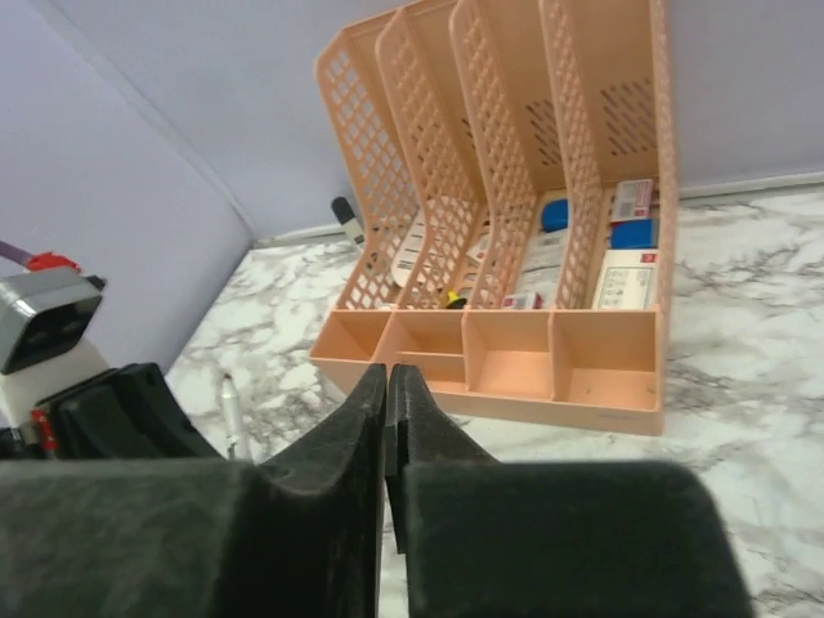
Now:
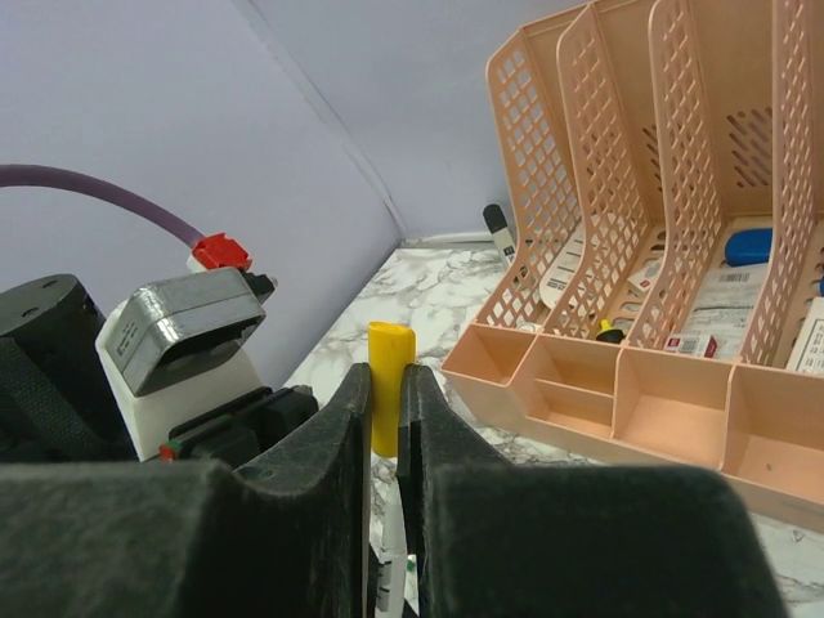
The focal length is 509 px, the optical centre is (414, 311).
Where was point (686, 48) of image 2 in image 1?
[486, 49]
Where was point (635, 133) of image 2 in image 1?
[455, 123]
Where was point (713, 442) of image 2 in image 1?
[545, 378]
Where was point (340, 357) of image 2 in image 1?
[206, 365]
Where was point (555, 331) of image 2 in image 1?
[409, 307]
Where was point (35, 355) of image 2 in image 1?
moved
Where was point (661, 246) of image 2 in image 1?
[489, 221]
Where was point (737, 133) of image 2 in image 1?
[535, 120]
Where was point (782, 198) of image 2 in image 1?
[571, 173]
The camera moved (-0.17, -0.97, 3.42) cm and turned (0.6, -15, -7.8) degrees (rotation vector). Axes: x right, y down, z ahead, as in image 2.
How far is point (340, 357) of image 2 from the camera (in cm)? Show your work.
Match in image 1: (206, 365)
Lens distortion: small
Corrected for the turn = (206, 365) rotated by (-0.6, 15, 7.8) degrees = (344, 348)
Shift in y = 348 - 357 = -9 px, too small to triangulate
Depth ≈ 76.1 cm
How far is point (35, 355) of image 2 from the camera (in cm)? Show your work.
Match in image 1: it moved, so can't triangulate
Depth ≈ 20.1 cm
